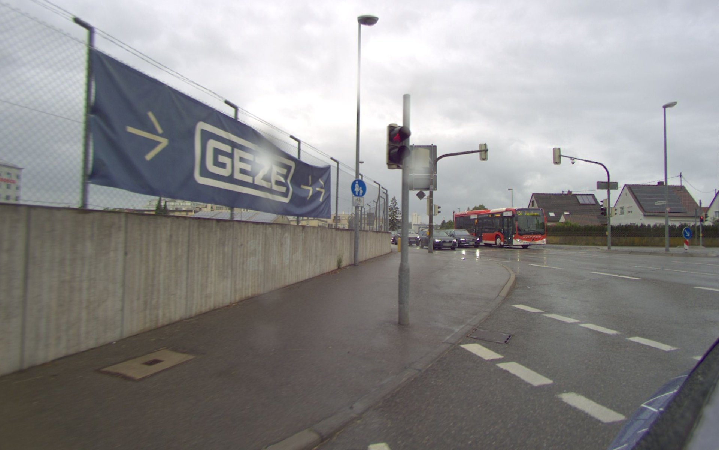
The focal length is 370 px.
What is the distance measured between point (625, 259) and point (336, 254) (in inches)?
520

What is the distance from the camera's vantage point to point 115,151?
14.3ft

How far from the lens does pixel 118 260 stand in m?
4.25

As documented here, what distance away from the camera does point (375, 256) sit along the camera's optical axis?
14.5 meters

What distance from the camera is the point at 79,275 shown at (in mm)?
3855

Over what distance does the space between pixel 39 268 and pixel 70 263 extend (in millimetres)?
278

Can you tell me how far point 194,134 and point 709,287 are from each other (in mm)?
11391

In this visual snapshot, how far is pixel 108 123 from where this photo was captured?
4.26 meters

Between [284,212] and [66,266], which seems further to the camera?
[284,212]

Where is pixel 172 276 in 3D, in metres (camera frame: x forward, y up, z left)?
(5.04, -0.72, 2.47)

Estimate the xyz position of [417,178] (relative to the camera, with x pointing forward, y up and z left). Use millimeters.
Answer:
(22235, 2443, -3769)

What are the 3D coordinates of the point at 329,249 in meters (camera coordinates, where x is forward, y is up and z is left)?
(10.23, -0.76, 0.69)

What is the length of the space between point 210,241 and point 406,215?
119 inches

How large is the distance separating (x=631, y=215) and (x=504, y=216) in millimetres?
43036

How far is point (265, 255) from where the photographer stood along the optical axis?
716cm

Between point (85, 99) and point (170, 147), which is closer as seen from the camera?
point (85, 99)

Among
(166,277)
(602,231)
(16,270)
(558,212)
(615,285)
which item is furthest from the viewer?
(558,212)

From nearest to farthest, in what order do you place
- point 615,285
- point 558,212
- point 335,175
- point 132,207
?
point 132,207 → point 615,285 → point 335,175 → point 558,212

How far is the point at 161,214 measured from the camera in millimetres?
4843

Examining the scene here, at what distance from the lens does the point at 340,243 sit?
11027 mm

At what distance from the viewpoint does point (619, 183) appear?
24719 mm

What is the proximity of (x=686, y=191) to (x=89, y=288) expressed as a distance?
7641 centimetres

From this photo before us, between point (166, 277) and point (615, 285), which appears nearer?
point (166, 277)
